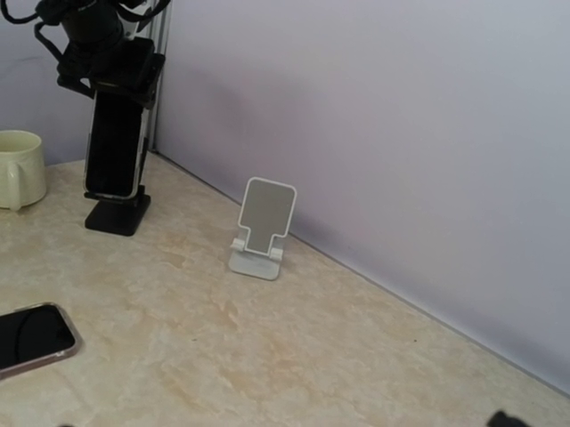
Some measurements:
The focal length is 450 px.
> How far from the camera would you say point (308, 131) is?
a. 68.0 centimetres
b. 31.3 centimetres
a.
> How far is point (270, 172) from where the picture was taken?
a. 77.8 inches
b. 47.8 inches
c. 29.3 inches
c.
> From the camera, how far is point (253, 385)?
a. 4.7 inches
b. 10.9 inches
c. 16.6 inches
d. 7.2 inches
c.
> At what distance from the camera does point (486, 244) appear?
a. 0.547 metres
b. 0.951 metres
a.
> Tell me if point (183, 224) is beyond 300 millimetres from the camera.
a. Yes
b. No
a.
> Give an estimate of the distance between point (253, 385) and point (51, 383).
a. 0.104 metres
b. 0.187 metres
b.
